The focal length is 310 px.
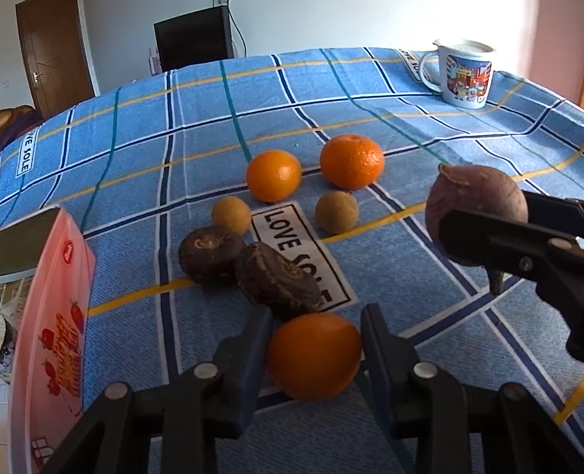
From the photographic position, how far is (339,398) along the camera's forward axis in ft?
0.362

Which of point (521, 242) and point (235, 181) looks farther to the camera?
point (235, 181)

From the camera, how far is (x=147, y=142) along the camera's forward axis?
0.317 m

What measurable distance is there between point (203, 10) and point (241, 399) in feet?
5.894

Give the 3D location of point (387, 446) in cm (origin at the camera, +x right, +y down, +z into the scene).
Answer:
(3.5, 8.1, 9.3)

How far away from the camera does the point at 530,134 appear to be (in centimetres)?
30.0

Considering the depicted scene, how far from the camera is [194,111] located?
344 millimetres

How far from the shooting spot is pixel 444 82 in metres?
0.374

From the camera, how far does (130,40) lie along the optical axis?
2.160m

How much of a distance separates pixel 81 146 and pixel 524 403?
0.452 metres

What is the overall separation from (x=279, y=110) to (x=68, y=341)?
1.071 feet

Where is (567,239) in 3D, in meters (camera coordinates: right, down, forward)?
(0.084, 0.001, 0.065)

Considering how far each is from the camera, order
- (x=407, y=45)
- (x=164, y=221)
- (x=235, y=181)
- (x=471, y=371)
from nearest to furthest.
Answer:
(x=471, y=371), (x=164, y=221), (x=235, y=181), (x=407, y=45)

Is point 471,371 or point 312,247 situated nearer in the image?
point 471,371

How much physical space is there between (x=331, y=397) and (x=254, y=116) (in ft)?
1.044

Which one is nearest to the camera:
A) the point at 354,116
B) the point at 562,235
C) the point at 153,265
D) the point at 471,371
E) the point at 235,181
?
the point at 562,235

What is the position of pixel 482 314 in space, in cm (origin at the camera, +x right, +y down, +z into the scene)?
(9.7, 4.0, 13.1)

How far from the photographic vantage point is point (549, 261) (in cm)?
6.7

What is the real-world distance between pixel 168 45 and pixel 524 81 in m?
2.007

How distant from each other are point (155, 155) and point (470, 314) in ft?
1.023

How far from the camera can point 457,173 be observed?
0.361ft

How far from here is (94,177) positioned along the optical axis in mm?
278

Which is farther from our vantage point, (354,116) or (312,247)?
(354,116)
